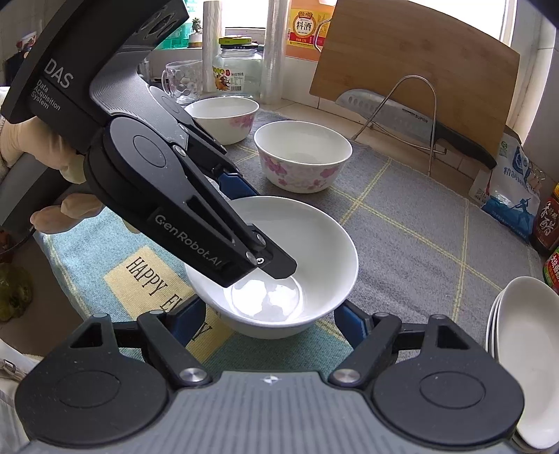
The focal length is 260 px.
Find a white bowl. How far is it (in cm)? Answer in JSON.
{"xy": [297, 166], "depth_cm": 24.1}
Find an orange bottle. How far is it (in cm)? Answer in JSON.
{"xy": [303, 29], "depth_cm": 41.9}
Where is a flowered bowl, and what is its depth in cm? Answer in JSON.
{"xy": [226, 126], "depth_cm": 31.6}
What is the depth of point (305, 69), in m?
0.477
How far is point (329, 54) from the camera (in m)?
0.376
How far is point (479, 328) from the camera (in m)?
0.183
